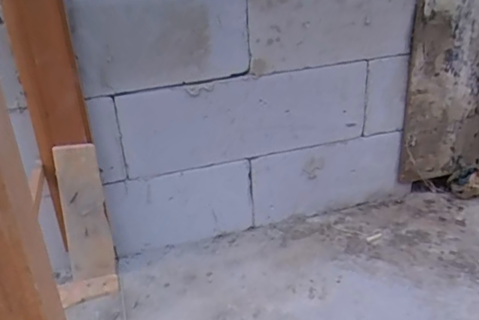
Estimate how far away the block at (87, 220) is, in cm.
99.7
